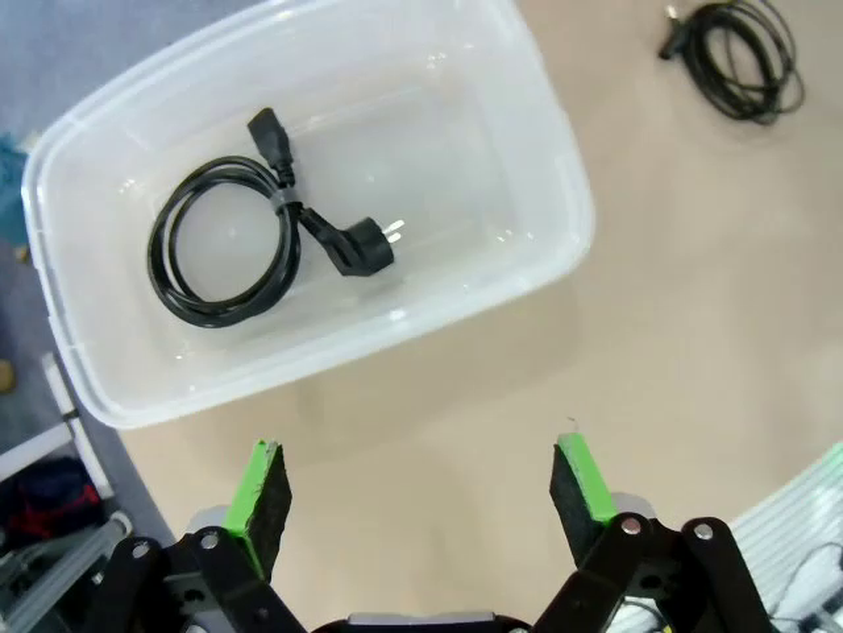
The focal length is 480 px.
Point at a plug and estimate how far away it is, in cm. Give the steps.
Pixel: (358, 249)
Edges: (327, 252), (370, 218)
Apparent size = sqrt((370 - 327)**2 + (252 - 218)**2) = 55 px
Physical size ~ 3.7 cm
Distance = focal length * physical size / apparent size = 480 * 3.7 / 55 = 32.3 cm
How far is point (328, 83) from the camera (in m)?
0.319
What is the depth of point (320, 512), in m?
0.385
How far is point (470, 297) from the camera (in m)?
0.262
